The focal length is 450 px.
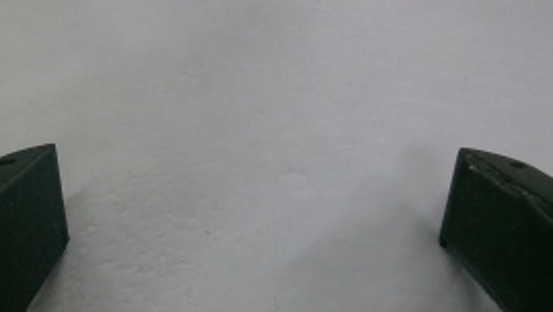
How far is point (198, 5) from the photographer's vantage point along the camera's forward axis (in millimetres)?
132

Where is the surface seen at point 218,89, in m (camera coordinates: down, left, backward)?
(-0.018, 0.016, -0.119)

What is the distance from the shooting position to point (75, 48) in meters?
0.120

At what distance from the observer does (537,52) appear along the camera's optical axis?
0.140m

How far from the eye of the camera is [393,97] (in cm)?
12.5

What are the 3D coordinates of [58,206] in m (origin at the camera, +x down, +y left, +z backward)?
(0.010, 0.044, -0.085)

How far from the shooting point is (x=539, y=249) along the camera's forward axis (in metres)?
0.071

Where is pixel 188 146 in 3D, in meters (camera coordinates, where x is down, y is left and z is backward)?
(-0.002, 0.022, -0.109)

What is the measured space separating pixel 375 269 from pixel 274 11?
7.9 cm

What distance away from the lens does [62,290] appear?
0.089m

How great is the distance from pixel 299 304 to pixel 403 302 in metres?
0.023

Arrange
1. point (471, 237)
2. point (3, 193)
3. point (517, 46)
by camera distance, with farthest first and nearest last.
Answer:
point (517, 46) > point (471, 237) > point (3, 193)

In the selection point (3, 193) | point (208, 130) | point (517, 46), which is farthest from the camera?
point (517, 46)

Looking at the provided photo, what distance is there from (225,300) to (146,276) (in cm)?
1.8

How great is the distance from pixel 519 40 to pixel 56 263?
5.54 inches

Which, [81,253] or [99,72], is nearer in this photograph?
[81,253]

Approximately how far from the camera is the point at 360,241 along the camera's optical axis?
0.339 feet

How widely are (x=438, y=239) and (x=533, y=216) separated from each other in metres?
0.035

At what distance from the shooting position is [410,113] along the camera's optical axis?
123 millimetres

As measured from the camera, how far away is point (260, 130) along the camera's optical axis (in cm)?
11.4

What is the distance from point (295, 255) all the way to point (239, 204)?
0.017m

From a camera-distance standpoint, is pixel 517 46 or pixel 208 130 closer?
pixel 208 130

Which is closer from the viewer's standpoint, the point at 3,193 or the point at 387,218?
the point at 3,193
